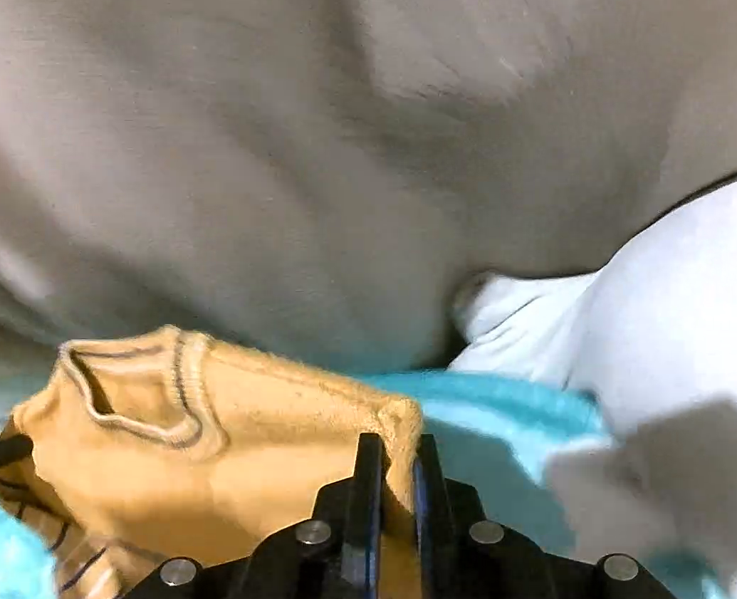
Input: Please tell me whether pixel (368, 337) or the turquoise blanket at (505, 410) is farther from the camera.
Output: pixel (368, 337)
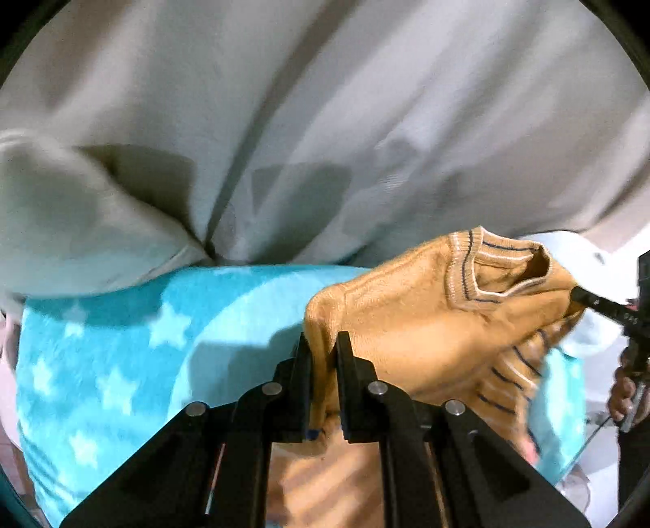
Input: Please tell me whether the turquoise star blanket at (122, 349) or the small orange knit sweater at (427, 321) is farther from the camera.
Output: turquoise star blanket
